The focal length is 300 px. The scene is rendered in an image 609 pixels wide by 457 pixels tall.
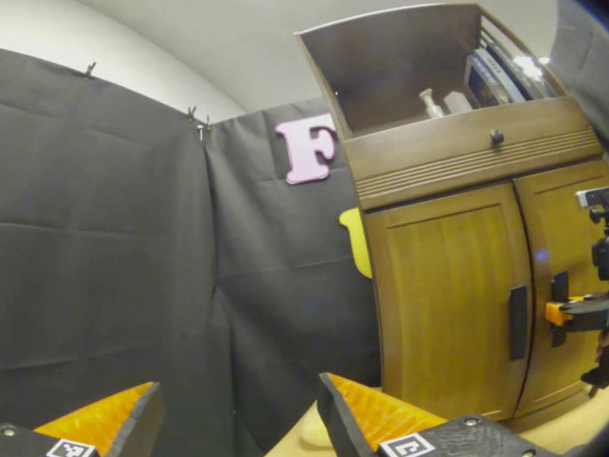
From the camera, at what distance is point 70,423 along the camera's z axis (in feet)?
0.196

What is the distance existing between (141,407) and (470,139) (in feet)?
1.474

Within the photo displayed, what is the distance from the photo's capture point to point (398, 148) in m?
0.366

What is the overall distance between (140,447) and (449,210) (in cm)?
39.9

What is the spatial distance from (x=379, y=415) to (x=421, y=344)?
313mm

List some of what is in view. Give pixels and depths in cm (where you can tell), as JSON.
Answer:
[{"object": "black cloth wall", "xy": [13, 249]}, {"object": "wooden shoe cabinet", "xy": [461, 267], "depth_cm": 35.7}]

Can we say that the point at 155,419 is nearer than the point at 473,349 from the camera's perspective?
Yes

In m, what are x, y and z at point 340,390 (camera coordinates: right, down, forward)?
(0.020, 0.080, 0.114)

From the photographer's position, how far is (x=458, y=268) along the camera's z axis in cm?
35.7

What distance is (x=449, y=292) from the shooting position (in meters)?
0.359

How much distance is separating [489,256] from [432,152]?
0.562 feet

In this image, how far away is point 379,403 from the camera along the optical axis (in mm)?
99

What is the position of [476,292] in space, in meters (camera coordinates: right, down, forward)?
(0.239, 0.093, 0.350)

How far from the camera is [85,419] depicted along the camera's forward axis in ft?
0.217

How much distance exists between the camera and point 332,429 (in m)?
0.097

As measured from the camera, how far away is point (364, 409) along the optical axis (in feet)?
0.317
